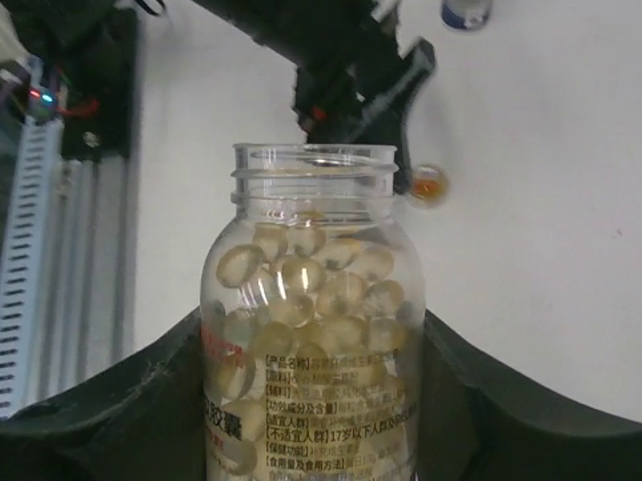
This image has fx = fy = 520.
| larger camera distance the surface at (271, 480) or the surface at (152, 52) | surface at (152, 52) |
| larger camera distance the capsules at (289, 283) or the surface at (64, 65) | surface at (64, 65) |
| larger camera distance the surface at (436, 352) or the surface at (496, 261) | surface at (496, 261) |
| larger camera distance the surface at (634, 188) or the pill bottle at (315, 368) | surface at (634, 188) |
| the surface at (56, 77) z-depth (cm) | 56.1 |
